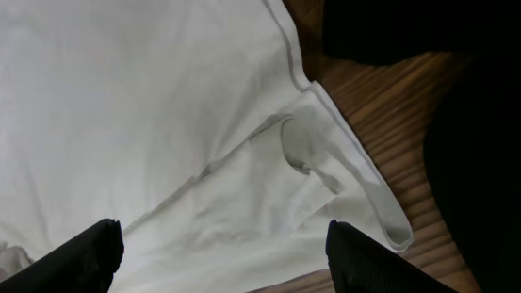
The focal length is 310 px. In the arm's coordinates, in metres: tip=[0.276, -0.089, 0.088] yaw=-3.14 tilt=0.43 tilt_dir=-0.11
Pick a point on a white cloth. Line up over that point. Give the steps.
White cloth: at (123, 67)
Spot straight below the gripper: (295, 124)
Error right in the image ≈ -0.126 m
Error up in the image ≈ 0.021 m
Image right, in the arm's axes = (cos(yaw), sin(yaw)) = (cos(-3.14), sin(-3.14)) = (-1.000, -0.002)
Image up, in the arm's axes = (-sin(yaw), cos(yaw)) = (0.002, -1.000)
Move = error right × image right + error up × image up = -0.126 × (-1.000, -0.002) + 0.021 × (0.002, -1.000) = (0.126, -0.021) m
Target = tip + move = (0.276, -0.089) + (0.126, -0.021) = (0.402, -0.110) m
Length of the move = √(0.126² + (-0.021)²) = 0.128 m
Lined up already (within 0.02 m)? 0.128 ≥ 0.02, so no
